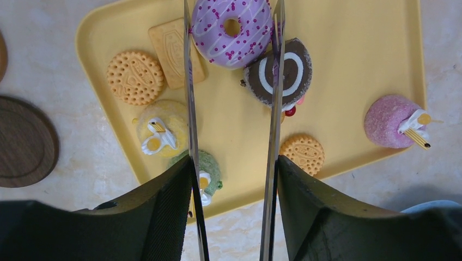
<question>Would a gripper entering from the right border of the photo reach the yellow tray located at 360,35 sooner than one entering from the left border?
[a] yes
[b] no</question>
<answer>a</answer>
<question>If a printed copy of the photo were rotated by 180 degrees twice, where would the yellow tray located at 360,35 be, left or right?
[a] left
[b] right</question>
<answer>b</answer>
